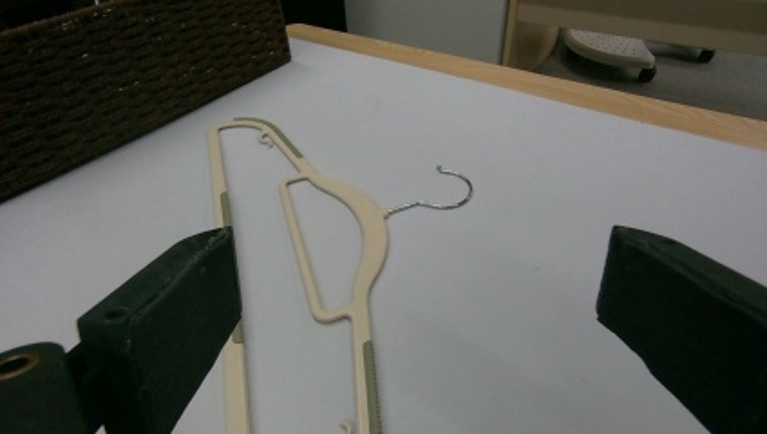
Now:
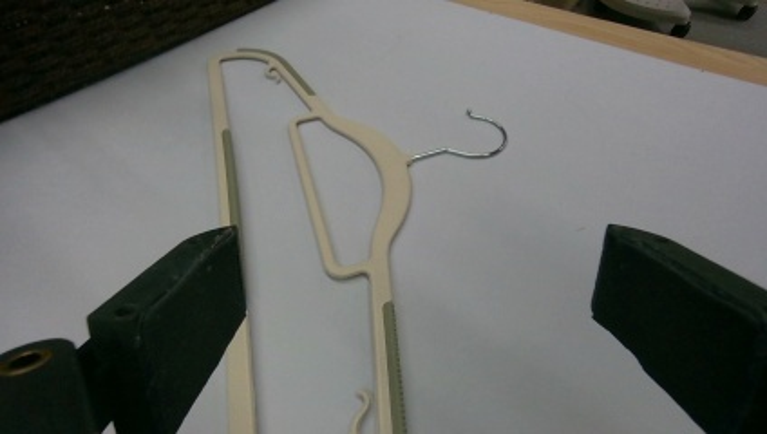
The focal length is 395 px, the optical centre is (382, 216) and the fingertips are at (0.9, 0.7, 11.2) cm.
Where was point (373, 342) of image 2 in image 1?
[355, 377]
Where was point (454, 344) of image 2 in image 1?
[428, 376]
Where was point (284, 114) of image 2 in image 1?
[276, 176]
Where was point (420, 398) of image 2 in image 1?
[398, 426]
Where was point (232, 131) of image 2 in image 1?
[229, 193]
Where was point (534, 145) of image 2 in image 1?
[497, 195]
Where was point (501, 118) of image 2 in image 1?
[468, 172]
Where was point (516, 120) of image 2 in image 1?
[481, 173]
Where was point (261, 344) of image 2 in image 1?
[256, 386]
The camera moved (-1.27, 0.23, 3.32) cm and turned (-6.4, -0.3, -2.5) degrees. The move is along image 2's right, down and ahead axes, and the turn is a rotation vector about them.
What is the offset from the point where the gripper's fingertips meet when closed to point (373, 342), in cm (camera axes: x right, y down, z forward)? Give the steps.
In image 1: (355, 377)
Lens distortion: small
Corrected for the turn = (355, 377) rotated by (6.4, 0.3, 2.5) degrees = (352, 326)
Parallax in x = 352 - 373 = -21 px
Pixels from centre = 352 - 382 = -30 px
Depth = (focal length * move right - pixels from centre * move ahead) / parallax = (395 * (-1.27) - (-30) * 3.32) / (-21) = (-501.65 - (-99.6)) / (-21) = -402.05 / (-21) = 19.1 cm
Right of the camera = (x - centre x) * depth / focal length = (373 - 382) * 19.1 / 395 = -0.4 cm
Down from the camera = (y - centre y) * depth / focal length = (342 - 216) * 19.1 / 395 = 6.1 cm
Offset = (right, down, depth) - fingertips = (-0.4, 6.1, 19.1) - (0.9, 0.7, 11.2) = (-1.3, 5.4, 7.9) cm
Between the fingers? no
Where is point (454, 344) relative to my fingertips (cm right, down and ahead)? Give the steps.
In image 1: (428, 376)
Lens distortion: small
Corrected for the turn = (428, 376) rotated by (6.4, 0.3, 2.5) degrees = (422, 329)
Parallax in x = 422 - 454 = -32 px
Pixels from centre = 422 - 382 = 40 px
Depth = (focal length * move right - pixels from centre * move ahead) / parallax = (395 * (-1.27) - 40 * 3.32) / (-32) = (-501.65 - 132.8) / (-32) = -634.45 / (-32) = 19.8 cm
Right of the camera = (x - centre x) * depth / focal length = (454 - 382) * 19.8 / 395 = 3.6 cm
Down from the camera = (y - centre y) * depth / focal length = (344 - 216) * 19.8 / 395 = 6.4 cm
Offset = (right, down, depth) - fingertips = (3.6, 6.4, 19.8) - (0.9, 0.7, 11.2) = (2.7, 5.7, 8.6) cm
Between the fingers? no
